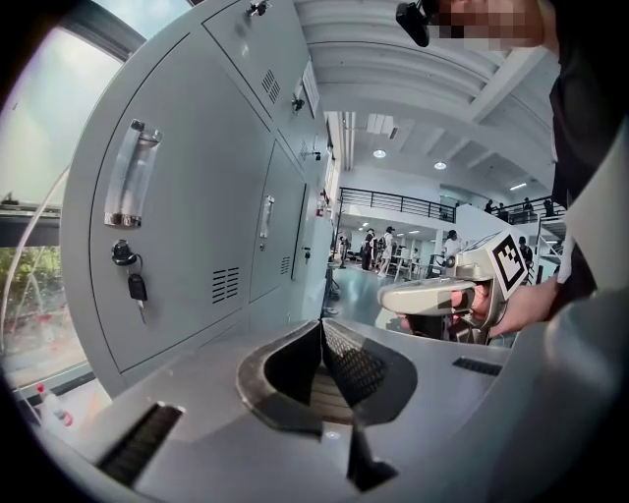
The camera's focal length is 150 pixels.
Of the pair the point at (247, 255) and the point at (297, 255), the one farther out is the point at (297, 255).
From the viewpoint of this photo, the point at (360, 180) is 563.3 centimeters away.
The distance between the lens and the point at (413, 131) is 340.2 centimeters.
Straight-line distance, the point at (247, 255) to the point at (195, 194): 17.3 centimeters.
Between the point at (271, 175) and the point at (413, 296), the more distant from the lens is the point at (271, 175).
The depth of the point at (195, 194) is 16.2 centimeters.
